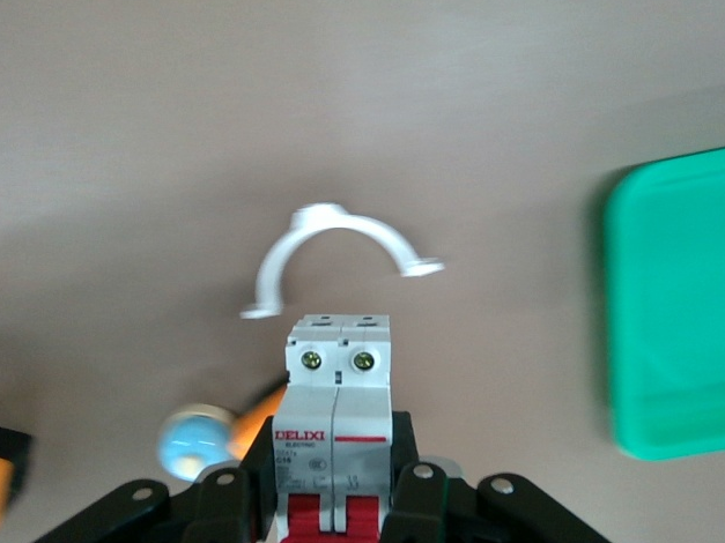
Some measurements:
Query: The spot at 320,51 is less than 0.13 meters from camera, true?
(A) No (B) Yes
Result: (A)
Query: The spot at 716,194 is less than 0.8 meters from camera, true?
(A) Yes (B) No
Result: (A)
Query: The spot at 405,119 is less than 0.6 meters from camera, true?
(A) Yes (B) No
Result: (A)
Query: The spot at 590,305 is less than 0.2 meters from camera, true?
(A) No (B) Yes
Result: (A)
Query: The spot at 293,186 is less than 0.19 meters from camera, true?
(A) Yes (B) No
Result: (B)
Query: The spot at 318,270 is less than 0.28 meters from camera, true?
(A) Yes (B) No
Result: (B)
